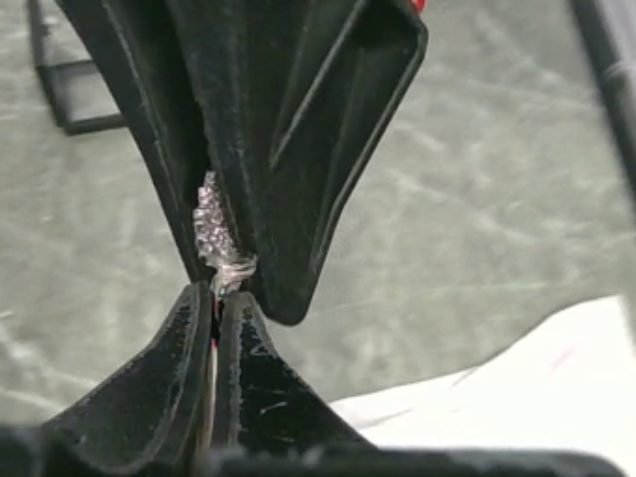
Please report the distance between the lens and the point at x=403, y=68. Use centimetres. 18 cm.
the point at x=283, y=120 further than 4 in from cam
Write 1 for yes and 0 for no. 1
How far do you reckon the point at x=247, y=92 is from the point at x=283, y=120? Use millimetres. 16 mm.
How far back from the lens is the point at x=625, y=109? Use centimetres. 62 cm.
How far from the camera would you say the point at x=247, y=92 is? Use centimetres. 14 cm.
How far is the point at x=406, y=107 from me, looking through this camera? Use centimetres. 60 cm.
